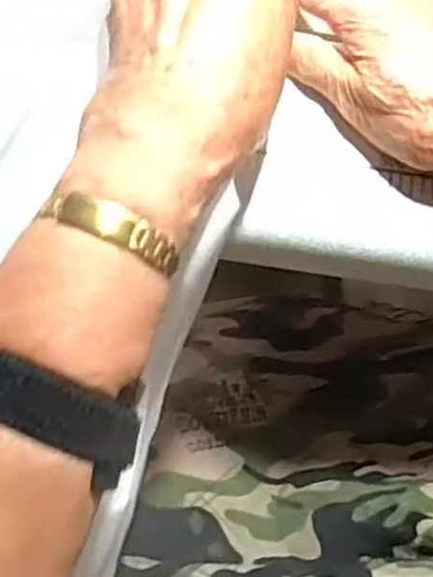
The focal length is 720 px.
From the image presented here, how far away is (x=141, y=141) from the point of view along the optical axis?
0.256m

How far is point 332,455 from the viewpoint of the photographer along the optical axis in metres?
0.538

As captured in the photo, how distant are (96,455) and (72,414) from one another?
0.060 feet

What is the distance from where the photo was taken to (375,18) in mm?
298

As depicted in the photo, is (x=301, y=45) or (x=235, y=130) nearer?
(x=235, y=130)

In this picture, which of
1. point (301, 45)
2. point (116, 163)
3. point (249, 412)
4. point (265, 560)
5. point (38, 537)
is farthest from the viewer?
point (249, 412)

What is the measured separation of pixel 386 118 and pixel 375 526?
0.898 feet

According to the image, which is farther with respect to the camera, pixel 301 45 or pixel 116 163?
pixel 301 45

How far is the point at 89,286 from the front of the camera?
0.238 meters

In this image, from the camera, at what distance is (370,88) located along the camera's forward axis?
0.963 feet

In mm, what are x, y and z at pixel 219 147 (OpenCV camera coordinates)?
(2, -52, 264)

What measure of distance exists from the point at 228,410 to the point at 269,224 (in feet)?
0.670

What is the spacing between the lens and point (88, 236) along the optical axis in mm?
244

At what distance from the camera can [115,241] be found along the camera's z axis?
0.807 ft

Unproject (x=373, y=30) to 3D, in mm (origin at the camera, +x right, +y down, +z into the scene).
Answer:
(67, -109, 297)

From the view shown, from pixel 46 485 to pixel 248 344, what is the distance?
1.119 feet

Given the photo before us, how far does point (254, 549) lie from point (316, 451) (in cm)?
9.0

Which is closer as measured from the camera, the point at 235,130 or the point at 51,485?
the point at 51,485

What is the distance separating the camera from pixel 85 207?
0.809ft

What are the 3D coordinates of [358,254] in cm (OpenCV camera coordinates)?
(6.5, -1.5, 32.2)

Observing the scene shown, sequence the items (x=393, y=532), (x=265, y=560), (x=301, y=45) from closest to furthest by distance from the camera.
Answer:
(x=301, y=45)
(x=393, y=532)
(x=265, y=560)

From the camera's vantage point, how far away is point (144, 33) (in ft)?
0.872
